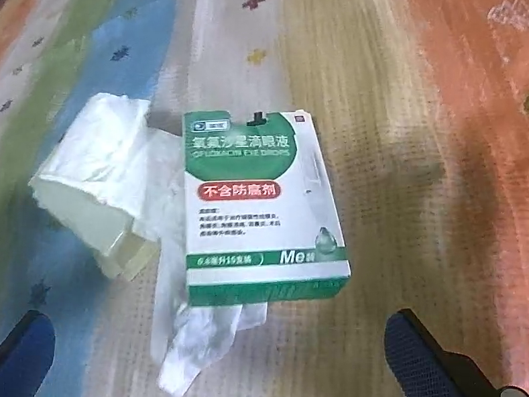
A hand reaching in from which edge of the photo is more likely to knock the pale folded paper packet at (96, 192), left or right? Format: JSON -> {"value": "left"}
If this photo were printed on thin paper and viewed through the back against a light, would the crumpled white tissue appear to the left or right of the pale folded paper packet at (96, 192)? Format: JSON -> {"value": "left"}
